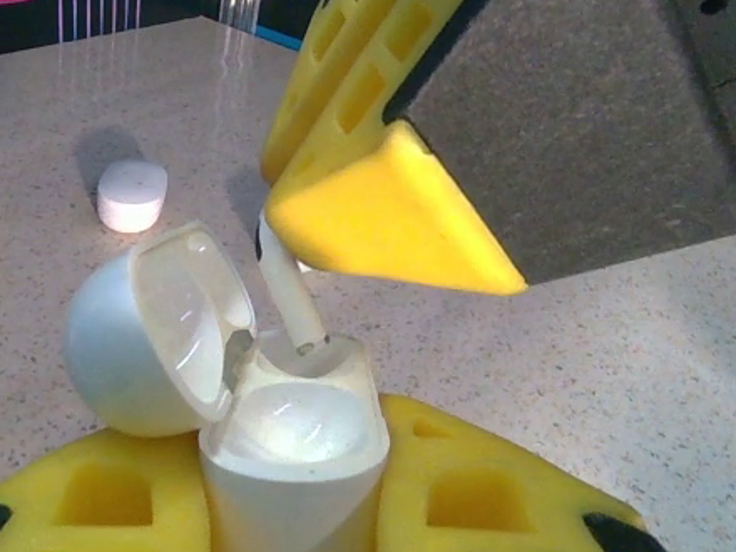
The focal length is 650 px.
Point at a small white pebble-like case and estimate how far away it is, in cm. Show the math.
Position in the image: (132, 196)
Edge pixels: (96, 196), (164, 196)
Size in the image = 164 - 96 = 68 px
Real size ≈ 4.1 cm
Depth = focal length * real size / size in the image = 650 * 4.1 / 68 = 39.2 cm
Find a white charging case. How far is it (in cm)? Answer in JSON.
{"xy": [288, 445], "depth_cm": 6.7}
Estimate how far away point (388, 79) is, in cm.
8.6
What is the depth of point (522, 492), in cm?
6.4
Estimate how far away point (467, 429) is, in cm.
7.6
